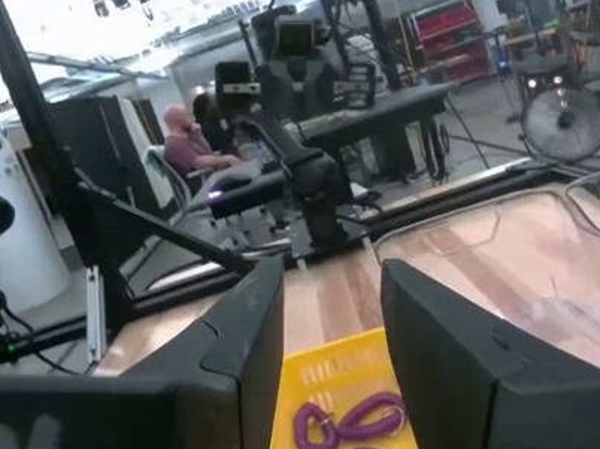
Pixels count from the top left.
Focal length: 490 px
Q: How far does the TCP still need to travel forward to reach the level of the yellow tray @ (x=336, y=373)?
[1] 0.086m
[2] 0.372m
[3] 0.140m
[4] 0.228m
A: 4
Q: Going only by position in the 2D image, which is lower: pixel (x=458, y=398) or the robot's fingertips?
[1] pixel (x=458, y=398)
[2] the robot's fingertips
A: 1
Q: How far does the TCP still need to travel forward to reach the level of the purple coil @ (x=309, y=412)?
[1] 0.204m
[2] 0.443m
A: 1
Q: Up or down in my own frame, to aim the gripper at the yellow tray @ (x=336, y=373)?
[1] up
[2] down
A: 2
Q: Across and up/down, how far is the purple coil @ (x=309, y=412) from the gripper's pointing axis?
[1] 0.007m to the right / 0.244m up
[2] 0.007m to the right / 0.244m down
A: 2
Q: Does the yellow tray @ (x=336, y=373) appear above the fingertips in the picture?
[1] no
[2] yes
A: 1
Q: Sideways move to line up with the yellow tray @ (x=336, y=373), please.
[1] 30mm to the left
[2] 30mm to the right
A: 2
